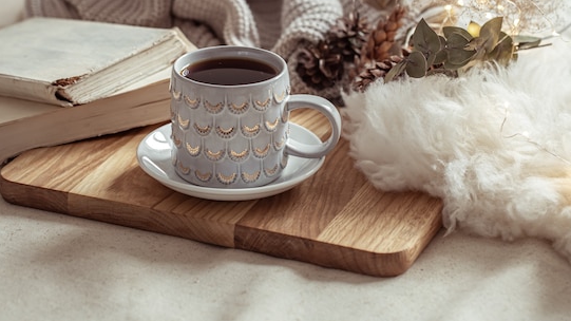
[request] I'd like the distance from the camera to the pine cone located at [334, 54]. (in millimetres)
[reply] 1137 mm.
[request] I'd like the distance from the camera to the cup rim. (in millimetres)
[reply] 960 mm.
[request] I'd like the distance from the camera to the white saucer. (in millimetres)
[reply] 937 mm.
